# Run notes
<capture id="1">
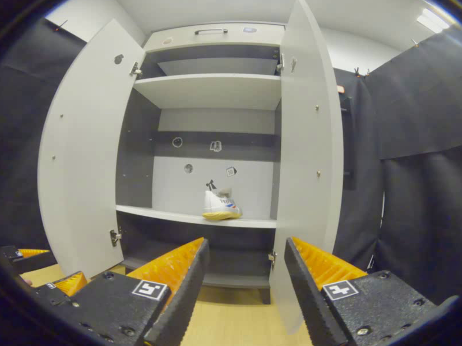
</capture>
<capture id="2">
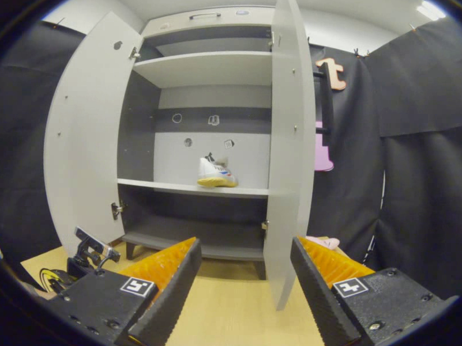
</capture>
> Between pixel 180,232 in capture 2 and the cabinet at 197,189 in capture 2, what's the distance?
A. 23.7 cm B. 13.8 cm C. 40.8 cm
A.
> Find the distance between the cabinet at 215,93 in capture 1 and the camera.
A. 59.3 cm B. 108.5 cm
A.
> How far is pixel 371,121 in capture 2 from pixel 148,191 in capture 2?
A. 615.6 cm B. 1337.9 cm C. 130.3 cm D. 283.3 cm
C.
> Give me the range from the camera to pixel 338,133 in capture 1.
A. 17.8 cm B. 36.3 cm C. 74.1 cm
A.
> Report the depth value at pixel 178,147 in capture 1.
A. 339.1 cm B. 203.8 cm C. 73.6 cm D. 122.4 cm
C.
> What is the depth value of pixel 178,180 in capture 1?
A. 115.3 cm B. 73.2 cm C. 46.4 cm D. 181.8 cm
B.
